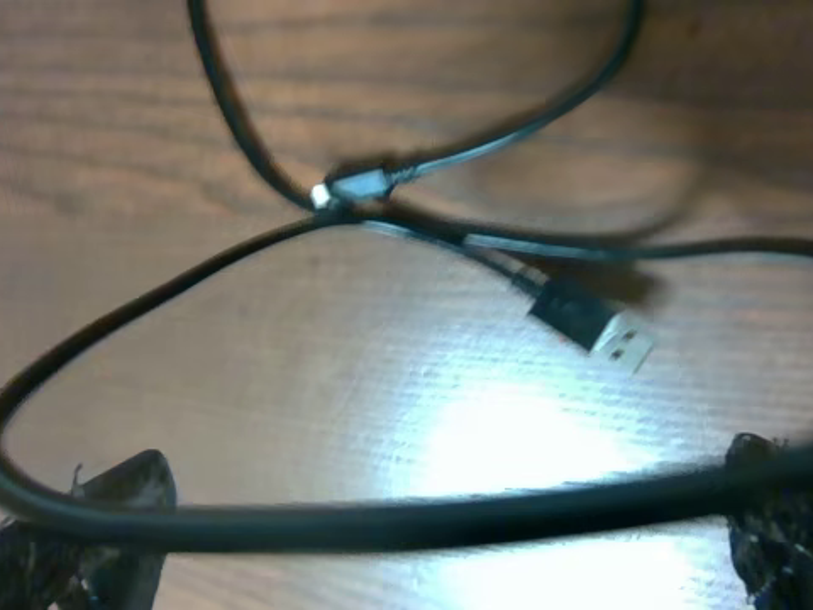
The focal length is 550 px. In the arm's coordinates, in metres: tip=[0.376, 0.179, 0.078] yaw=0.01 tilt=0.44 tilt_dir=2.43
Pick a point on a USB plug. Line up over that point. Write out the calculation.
USB plug: pixel (607, 332)
Where the gripper would land: (524, 375)
Gap right in the image ≈ 0.024 m
Gap up in the image ≈ 0.016 m
Image right, in the arm's axes = (cos(yaw), sin(yaw)) = (cos(0.01), sin(0.01)) = (1.000, 0.010)
Image up, in the arm's axes = (-sin(yaw), cos(yaw)) = (-0.010, 1.000)
Move = gap right · image right + gap up · image up = 0.024 · (1.000, 0.010) + 0.016 · (-0.010, 1.000) = (0.024, 0.016) m
Target = tip + move = (0.376, 0.179) + (0.024, 0.016) = (0.400, 0.195) m
Length of the move = √(0.024² + 0.016²) = 0.029 m
Lined up before the move (within 0.02 m)? 0.029 ≥ 0.02, so no
